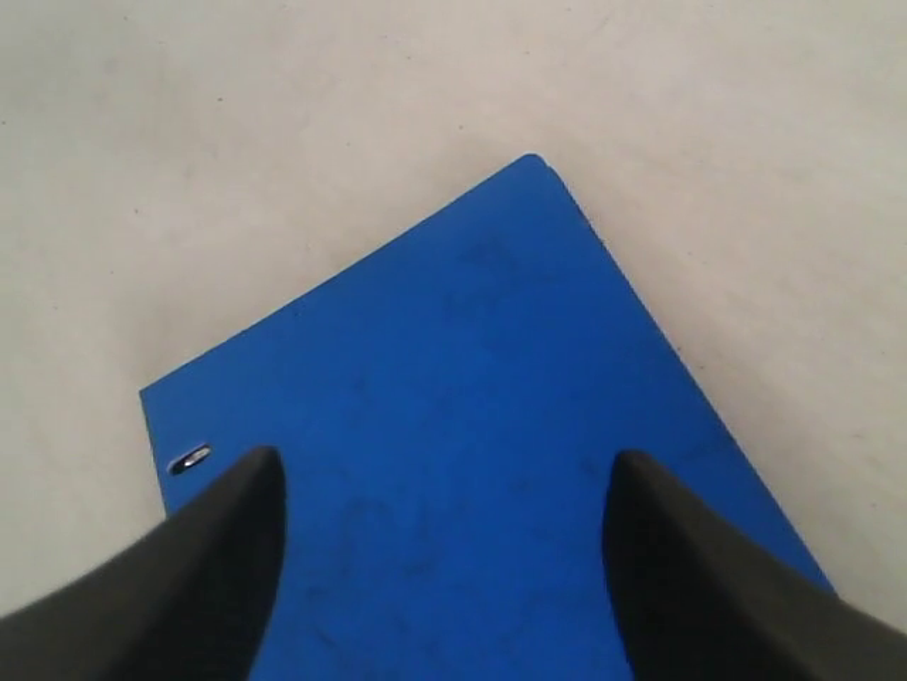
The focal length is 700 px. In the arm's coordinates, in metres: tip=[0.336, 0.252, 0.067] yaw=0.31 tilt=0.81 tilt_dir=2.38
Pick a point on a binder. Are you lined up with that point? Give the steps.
Binder: pixel (468, 396)
Where the gripper would land if lowered straight down: (552, 516)
Offset right in the picture ≈ -0.022 m
Offset up in the picture ≈ 0.030 m
Picture right, in the arm's axes = (cos(yaw), sin(yaw)) = (cos(0.31), sin(0.31)) = (0.952, 0.305)
Picture up, in the arm's axes = (-sin(yaw), cos(yaw)) = (-0.305, 0.952)
Move = offset right · picture right + offset up · picture up = -0.022 · (0.952, 0.305) + 0.030 · (-0.305, 0.952) = (-0.030, 0.022) m
Target = tip + move = (0.336, 0.252) + (-0.030, 0.022) = (0.306, 0.274) m
Length of the move = √((-0.030)² + 0.022²) = 0.037 m
Lined up (within 0.02 m)? 0.037 ≥ 0.02, so no
